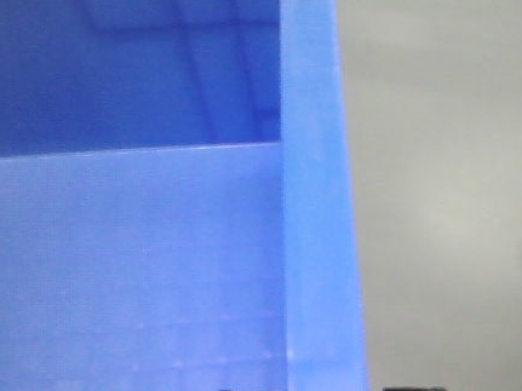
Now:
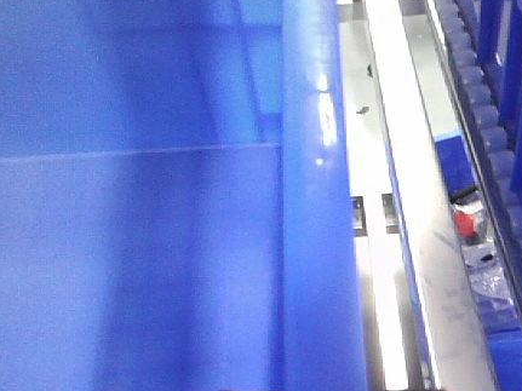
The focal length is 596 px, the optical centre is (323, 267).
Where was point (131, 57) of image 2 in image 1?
out of view
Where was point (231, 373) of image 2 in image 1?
[265, 263]
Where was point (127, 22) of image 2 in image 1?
out of view
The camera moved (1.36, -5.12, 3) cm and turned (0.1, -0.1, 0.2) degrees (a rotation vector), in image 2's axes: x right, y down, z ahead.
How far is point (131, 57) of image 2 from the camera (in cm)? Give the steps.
In image 1: out of view, so can't triangulate
Estimated depth ≈ 28.2 cm
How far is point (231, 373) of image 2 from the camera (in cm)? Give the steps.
In image 1: (265, 263)
Lens distortion: small
With the camera's turn undone = (265, 263) rotated by (-0.1, 0.1, -0.2) degrees = (266, 264)
Parallax in y = 264 - 373 = -109 px
Pixels from centre = 264 - 267 = -3 px
Depth = (focal length × move down - pixels from centre × move ahead) / parallax = (596 × (-5.12) - (-3) × 3) / (-109) = (-3051.52 - (-9)) / (-109) = -3042.52 / (-109) = 27.9 cm
